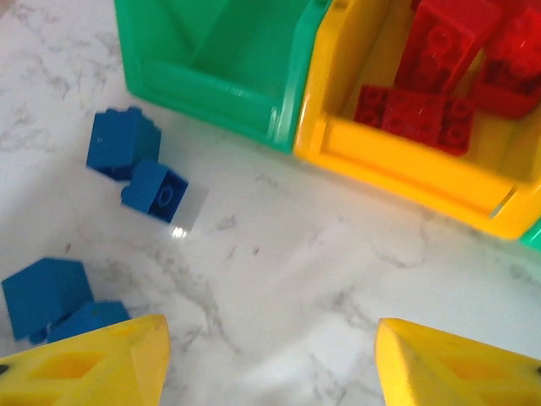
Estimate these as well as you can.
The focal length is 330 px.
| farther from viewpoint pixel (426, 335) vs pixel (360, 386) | pixel (360, 386) |
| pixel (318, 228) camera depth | 20.6 centimetres |
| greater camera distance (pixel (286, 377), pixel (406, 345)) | pixel (286, 377) |
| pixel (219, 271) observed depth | 21.0 centimetres |
